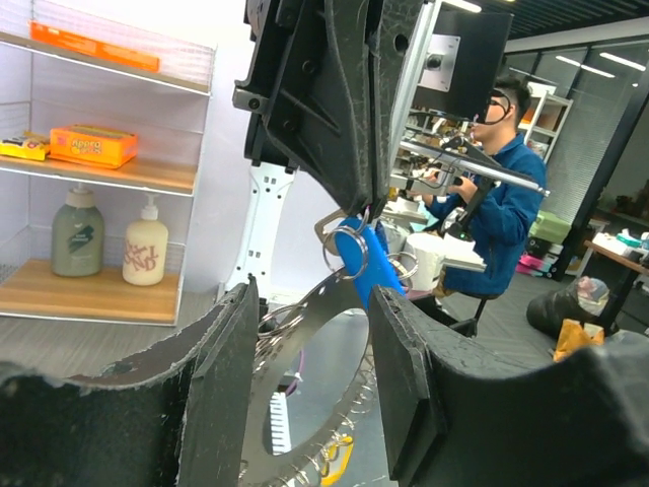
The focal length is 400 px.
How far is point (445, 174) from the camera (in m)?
1.015
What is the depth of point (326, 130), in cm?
18.1
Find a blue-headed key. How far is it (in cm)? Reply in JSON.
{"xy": [379, 273], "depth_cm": 16.5}
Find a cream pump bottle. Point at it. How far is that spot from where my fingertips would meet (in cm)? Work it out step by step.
Where the fingertips would meet: pixel (316, 294), depth ≈ 14.9 cm
Cream pump bottle: pixel (147, 235), depth ≈ 76.1 cm
Ahead = object depth - fingertip depth = 76.1 - 14.9 = 61.2 cm
Right of the fingertips ≈ -33.8 cm
Down from the fingertips ≈ -3.7 cm
Total distance = √(ahead² + right² + down²) = √(61.2² + (-33.8)² + (-3.7)²) = 70.0 cm
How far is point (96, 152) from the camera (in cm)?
64.1
